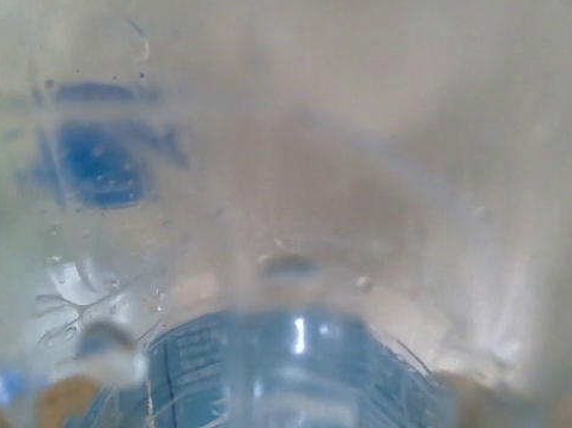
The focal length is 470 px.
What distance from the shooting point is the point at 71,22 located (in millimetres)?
146

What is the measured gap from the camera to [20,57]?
15.3 cm

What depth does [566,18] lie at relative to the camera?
0.339ft

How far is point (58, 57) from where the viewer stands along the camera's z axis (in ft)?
0.487

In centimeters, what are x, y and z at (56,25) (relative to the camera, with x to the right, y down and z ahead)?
(-7.3, -6.0, 14.7)

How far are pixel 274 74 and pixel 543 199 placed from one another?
74mm

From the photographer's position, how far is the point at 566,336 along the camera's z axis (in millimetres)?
122

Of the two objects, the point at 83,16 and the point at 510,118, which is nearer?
the point at 510,118

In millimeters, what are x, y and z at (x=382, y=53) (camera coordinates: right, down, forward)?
(24, -40, 119)

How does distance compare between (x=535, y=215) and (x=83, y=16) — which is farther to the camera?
(x=83, y=16)

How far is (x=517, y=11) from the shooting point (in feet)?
0.348

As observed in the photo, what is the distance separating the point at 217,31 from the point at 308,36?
0.084 feet

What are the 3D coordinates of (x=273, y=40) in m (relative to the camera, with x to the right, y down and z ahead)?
(-0.003, -0.046, 0.126)

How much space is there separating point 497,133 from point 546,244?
3.0 centimetres

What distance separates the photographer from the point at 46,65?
15.0 centimetres

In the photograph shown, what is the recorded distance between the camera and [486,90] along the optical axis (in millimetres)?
113

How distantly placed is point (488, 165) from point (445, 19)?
0.036 metres

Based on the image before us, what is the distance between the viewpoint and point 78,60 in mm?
146

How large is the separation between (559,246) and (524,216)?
0.012 m

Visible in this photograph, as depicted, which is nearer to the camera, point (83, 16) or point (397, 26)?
point (397, 26)
